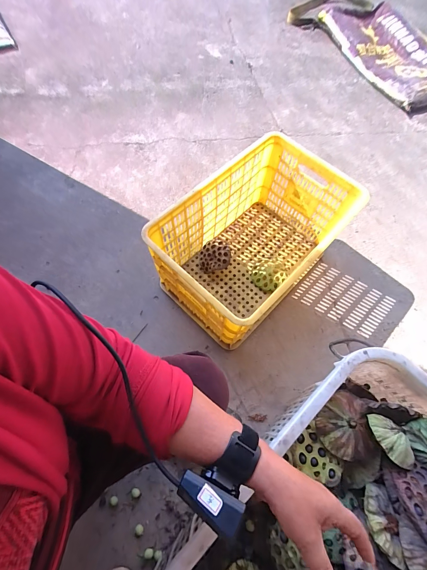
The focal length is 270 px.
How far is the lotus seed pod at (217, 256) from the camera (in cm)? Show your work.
Edge pixels: (212, 240), (212, 274)
Physical size ~ 11.9 cm
Size in the image = 274 - 240 = 34 px
Depth = focal length * physical size / size in the image = 270 * 11.9 / 34 = 94.5 cm
